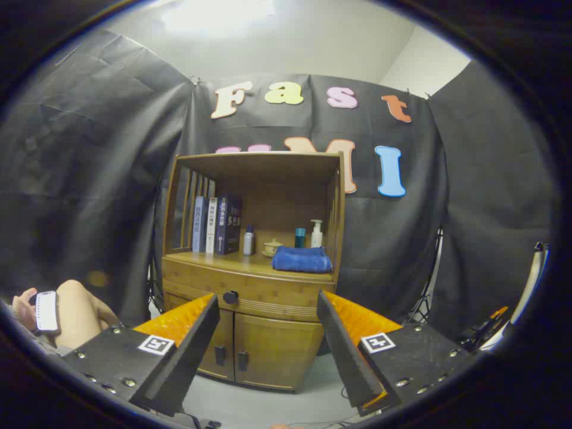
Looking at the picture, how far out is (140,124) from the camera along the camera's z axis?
0.70m

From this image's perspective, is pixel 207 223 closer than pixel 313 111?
Yes

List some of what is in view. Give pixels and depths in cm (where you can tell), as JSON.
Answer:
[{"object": "closed drawer", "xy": [253, 293], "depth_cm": 48.9}, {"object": "folded blue towel", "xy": [302, 260], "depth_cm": 54.9}, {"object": "desk", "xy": [218, 260], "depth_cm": 61.1}, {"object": "phone", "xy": [46, 311]}]

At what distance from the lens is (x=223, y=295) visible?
1.510ft

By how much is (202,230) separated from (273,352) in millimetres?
589

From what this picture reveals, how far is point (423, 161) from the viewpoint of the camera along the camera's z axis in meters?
0.90

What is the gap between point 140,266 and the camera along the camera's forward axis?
29.07 inches

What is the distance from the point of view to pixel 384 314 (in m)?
0.85

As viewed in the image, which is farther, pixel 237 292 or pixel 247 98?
pixel 247 98

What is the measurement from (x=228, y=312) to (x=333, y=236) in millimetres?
412

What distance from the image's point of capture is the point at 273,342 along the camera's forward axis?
468mm

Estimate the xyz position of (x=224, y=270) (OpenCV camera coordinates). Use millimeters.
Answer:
(-171, 182, 510)

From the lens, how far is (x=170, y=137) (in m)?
0.91

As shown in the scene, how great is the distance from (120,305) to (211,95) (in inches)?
61.24

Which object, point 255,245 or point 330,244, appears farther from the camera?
point 255,245

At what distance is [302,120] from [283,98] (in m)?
0.23

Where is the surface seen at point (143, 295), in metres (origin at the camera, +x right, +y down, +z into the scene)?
(-0.708, 0.463, 0.698)

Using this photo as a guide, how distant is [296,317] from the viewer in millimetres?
471
